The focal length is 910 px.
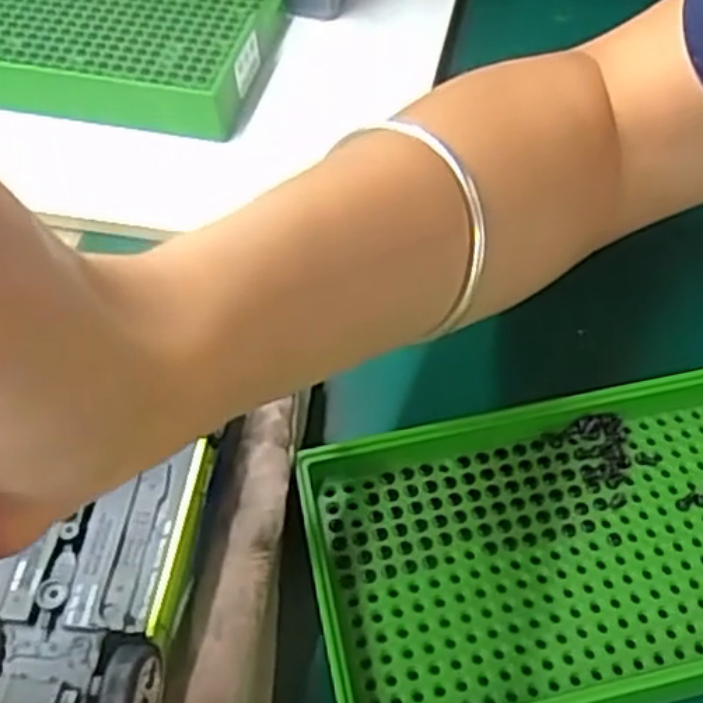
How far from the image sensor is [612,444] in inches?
10.81

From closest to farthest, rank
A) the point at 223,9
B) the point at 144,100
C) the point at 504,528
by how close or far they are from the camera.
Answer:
the point at 504,528
the point at 144,100
the point at 223,9

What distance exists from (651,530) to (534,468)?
0.039 meters

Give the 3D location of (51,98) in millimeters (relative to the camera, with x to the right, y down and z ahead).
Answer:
(-119, -101, 385)

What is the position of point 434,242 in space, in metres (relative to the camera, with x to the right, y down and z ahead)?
(0.021, -0.026, 0.222)

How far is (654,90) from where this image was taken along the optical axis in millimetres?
263

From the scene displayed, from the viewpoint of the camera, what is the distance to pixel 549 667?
0.773 feet

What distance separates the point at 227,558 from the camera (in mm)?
237

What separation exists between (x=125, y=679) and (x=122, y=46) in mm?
284

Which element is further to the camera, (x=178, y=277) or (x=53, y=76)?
(x=53, y=76)

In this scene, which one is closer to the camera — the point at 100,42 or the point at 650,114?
the point at 650,114

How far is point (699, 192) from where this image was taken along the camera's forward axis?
29.6 centimetres

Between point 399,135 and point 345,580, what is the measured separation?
0.123m

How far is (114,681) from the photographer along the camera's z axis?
20.3 centimetres

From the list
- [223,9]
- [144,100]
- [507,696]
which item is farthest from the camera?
[223,9]

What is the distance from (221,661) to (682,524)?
136mm

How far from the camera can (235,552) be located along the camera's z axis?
0.238 meters

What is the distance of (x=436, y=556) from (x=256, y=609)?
0.181ft

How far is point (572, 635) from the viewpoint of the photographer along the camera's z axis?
24.0 cm

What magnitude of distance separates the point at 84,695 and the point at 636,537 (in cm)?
15.3

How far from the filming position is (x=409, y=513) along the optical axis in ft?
0.874

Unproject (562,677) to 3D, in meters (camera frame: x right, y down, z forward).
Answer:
(0.056, 0.087, 0.234)

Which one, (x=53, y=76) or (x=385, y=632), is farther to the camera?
(x=53, y=76)
